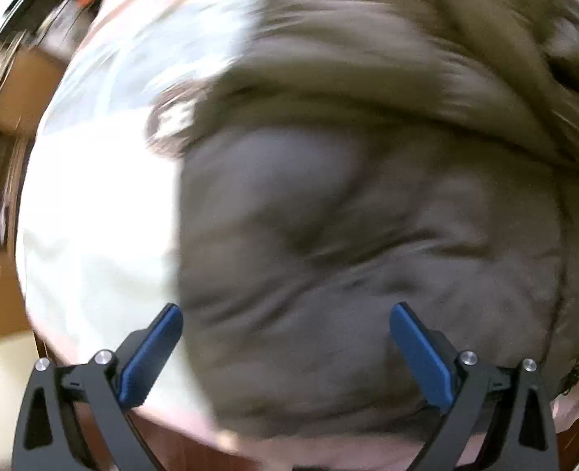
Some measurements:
(1) Tell me how far into the scene the point at <140, 116> sits, measured from the camera. I need it in centimeters.
Solution: Somewhere near 19 centimetres.
(2) What's the range from the camera to the point at <476, 261> (centimeters)?
Solution: The depth is 13 centimetres.
(3) depth from camera for the point at <168, 424>
I need it in centimeters.
Solution: About 18 centimetres from the camera.
